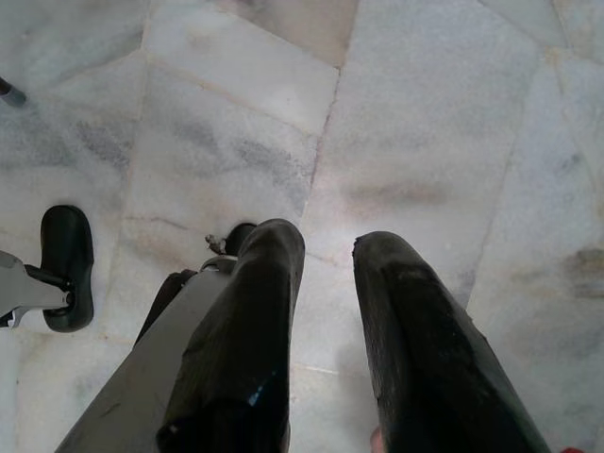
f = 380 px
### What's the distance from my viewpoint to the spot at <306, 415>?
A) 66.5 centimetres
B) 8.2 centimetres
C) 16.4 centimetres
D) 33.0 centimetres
A) 66.5 centimetres

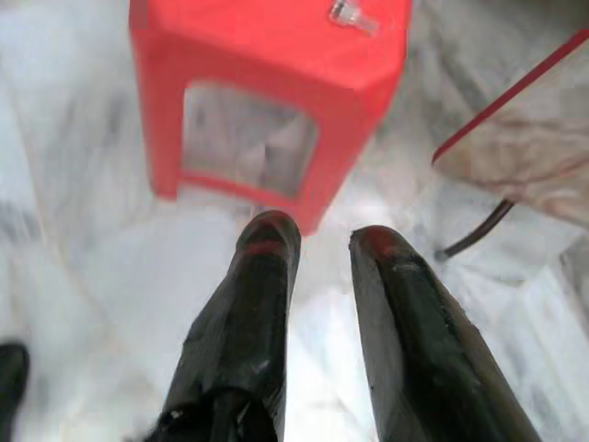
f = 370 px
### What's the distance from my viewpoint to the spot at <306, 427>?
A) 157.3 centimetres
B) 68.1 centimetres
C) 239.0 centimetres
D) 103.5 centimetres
B) 68.1 centimetres

